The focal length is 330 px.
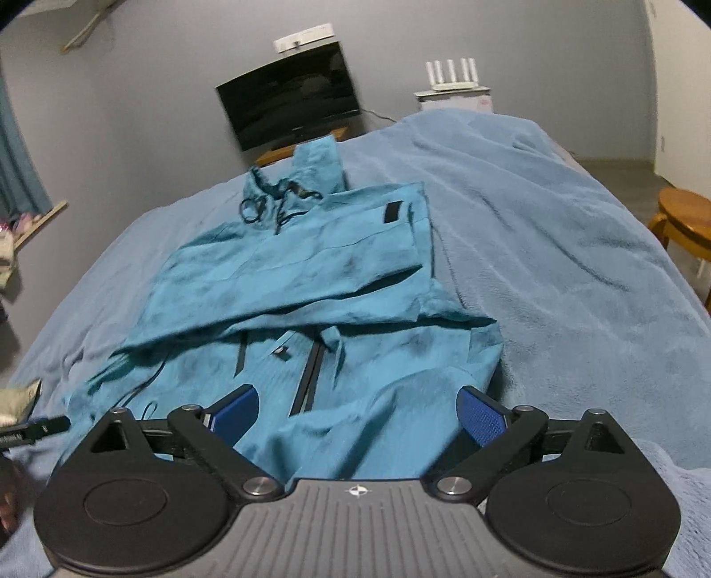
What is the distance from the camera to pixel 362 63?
1673 millimetres

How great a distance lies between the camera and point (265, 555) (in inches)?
1.68

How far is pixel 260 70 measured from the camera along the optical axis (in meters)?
1.561

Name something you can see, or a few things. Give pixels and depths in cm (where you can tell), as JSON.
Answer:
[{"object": "fleecy blue blanket", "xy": [556, 267], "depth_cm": 34.4}, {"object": "dark television", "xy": [291, 100], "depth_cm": 172.0}, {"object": "wooden stool", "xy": [685, 222]}, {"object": "white router", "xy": [451, 74], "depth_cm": 166.9}, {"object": "dark zipper", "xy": [311, 374], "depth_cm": 33.6}, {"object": "loose drawstrings", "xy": [278, 218], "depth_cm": 66.4}]

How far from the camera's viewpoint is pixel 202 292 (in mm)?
524

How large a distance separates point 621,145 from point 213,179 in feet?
10.700

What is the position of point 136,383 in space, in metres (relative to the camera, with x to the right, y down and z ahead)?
(-0.333, 0.104, 0.393)

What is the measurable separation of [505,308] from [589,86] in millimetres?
2491

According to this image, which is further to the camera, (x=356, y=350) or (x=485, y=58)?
(x=485, y=58)

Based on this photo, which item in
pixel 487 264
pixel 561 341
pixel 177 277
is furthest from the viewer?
pixel 177 277

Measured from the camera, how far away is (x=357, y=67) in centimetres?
169.4

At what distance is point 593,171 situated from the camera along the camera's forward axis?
5.933 ft

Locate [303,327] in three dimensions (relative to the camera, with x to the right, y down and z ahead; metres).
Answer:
(-0.073, 0.019, 0.393)

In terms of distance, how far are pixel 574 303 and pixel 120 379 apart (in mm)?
621

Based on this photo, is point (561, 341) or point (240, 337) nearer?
point (561, 341)

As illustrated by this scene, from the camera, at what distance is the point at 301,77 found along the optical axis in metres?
1.618

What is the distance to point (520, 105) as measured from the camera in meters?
1.742

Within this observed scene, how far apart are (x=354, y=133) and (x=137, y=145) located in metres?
1.806
